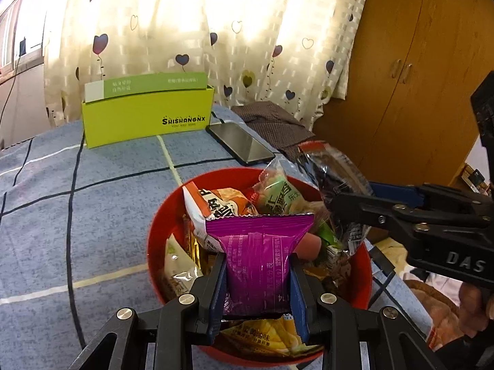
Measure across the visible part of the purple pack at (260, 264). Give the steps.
Physical size ≈ 5.6 cm
Edges: (259, 215), (262, 315)
Size in pixels = √((262 − 259)² + (315 − 215)²) = 100 px
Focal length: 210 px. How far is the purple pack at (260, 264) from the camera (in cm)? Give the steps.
Depth = focal length × physical size / size in pixels = 210 × 5.6 / 100 = 11.8 cm
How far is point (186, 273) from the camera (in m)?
0.134
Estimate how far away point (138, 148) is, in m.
0.329
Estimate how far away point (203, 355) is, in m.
0.142
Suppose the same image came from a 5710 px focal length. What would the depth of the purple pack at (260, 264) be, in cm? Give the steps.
Depth = focal length × physical size / size in pixels = 5710 × 5.6 / 100 = 319.8 cm
